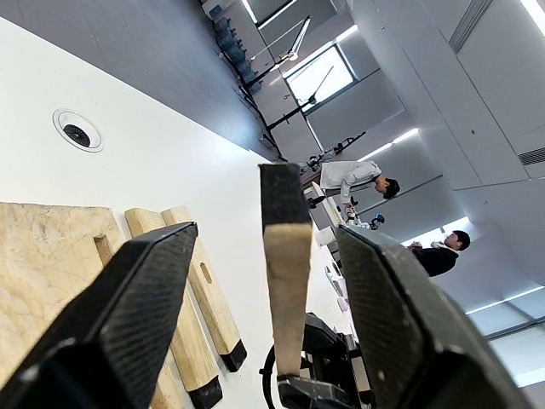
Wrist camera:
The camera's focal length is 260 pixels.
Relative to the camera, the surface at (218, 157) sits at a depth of 66.4 centimetres.
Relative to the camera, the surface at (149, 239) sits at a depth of 6.8 centimetres.
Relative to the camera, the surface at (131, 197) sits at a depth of 34.0 centimetres.
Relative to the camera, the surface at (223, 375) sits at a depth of 33.4 centimetres.
